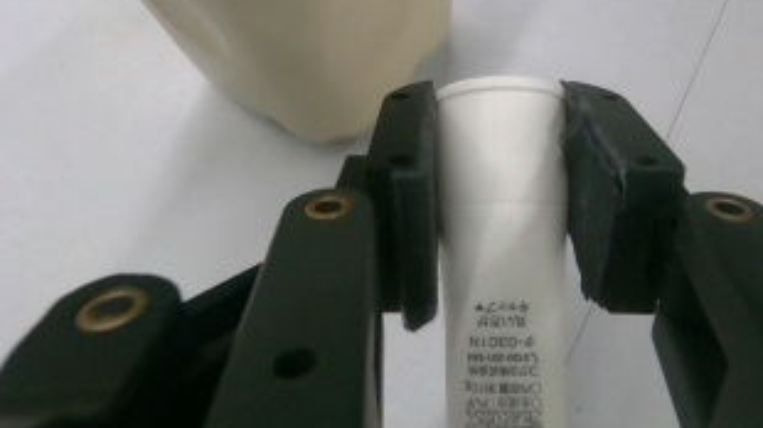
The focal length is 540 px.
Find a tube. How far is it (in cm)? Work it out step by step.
Position in the image: (503, 254)
Endpoints: (444, 277), (562, 274)
Size in pixels = sqrt((562 - 444)^2 + (277 - 274)^2) = 118 px
True size: about 1.9 cm
Depth = focal length * true size / size in pixels = 540 * 1.9 / 118 = 8.7 cm
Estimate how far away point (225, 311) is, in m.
0.074
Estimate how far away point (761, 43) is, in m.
0.212
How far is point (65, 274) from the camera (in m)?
0.181
